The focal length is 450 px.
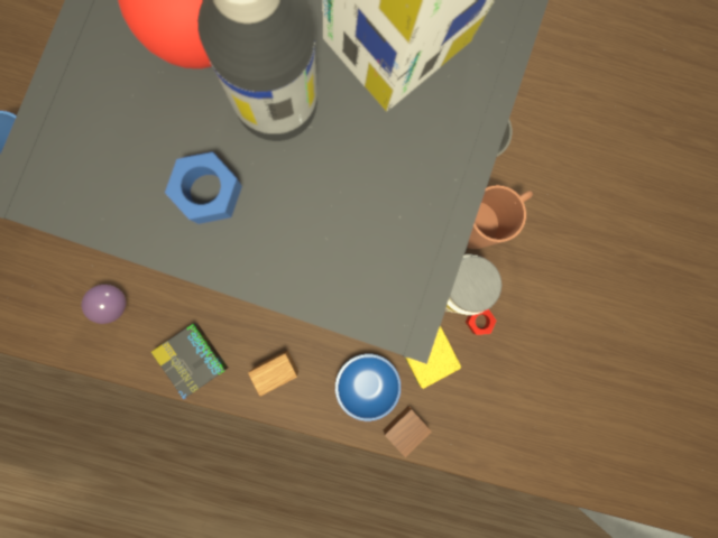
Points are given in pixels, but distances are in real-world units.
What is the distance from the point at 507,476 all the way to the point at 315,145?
63.8 centimetres

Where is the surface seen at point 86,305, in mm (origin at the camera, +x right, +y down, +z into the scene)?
(-380, 51, 634)

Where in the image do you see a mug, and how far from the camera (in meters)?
(498, 216), 0.726 meters

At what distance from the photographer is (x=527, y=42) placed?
32.4 centimetres

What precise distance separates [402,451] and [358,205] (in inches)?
19.36

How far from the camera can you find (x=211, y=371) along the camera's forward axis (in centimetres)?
66.7

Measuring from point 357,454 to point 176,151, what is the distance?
3.685 ft

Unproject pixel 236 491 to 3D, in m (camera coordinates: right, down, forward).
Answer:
(-0.231, 0.419, 0.854)

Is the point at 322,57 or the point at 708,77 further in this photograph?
the point at 708,77

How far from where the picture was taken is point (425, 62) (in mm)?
280

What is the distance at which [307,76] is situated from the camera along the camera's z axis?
0.246m

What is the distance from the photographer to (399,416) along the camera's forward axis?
0.699 metres

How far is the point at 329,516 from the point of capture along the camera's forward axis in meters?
0.861

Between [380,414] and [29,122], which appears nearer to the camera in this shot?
[29,122]

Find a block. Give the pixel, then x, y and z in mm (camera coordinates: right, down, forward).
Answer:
(406, 430), at (72, 244, 683)

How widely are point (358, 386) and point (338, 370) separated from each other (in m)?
0.040

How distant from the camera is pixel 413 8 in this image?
20.4 centimetres

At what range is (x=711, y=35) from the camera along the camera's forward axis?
2.566 feet

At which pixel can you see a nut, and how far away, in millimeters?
[190, 175], 290 millimeters

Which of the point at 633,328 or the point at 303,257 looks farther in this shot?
the point at 633,328
